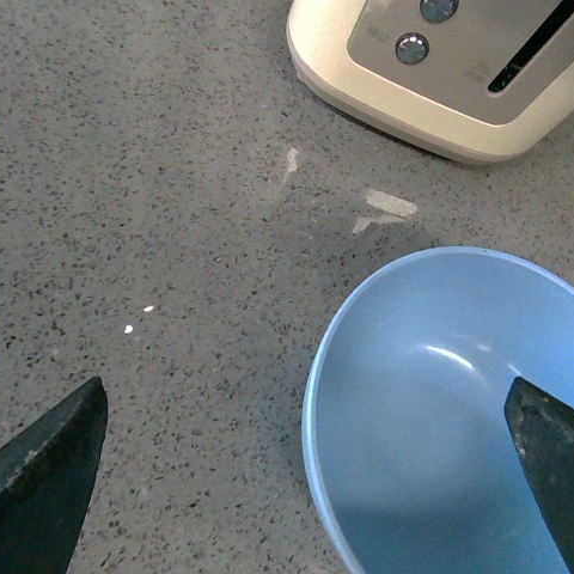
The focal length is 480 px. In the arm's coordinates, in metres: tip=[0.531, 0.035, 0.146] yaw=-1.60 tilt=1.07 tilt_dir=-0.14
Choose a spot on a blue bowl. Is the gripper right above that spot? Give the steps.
Blue bowl: pixel (449, 419)
Spot straight below the gripper: (225, 474)
Error right in the picture ~ 0.096 m
Error up in the picture ~ 0.027 m
Picture right, in the arm's axes = (cos(yaw), sin(yaw)) = (cos(-1.60), sin(-1.60)) = (-0.029, -1.000)
Picture up, in the arm's axes = (-sin(yaw), cos(yaw)) = (1.000, -0.029)
Move = error right * picture right + error up * picture up = 0.096 * (-0.029, -1.000) + 0.027 * (1.000, -0.029) = (0.024, -0.097) m
Goal = tip + move = (0.531, 0.035) + (0.024, -0.097) = (0.555, -0.062) m
Length of the move = sqrt(0.024**2 + (-0.097)**2) = 0.100 m
Lined up (within 0.02 m)? 0.100 >= 0.02, so no
